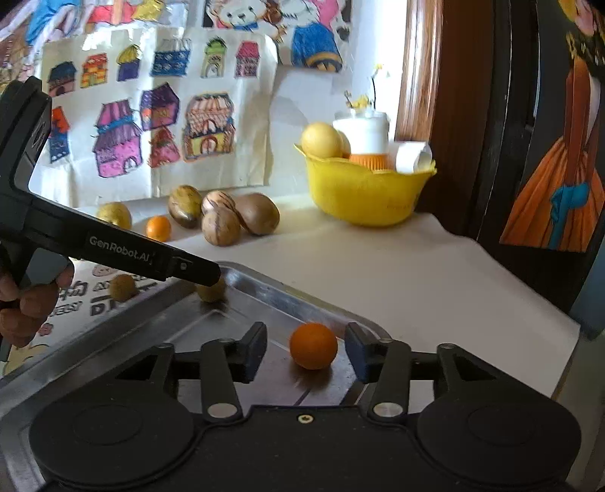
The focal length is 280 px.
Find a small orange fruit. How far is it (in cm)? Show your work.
Pixel: (313, 344)
Endpoints: (313, 322), (313, 371)
Span in the image = 371 - 322 = 49 px
True span ≈ 3.3 cm
Distance = focal length × true span / span in the image = 280 × 3.3 / 49 = 18.9 cm
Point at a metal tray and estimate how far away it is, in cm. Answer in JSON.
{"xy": [264, 299], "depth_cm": 24.9}
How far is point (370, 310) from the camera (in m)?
0.25
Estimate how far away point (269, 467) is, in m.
0.04
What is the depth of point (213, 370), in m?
0.07
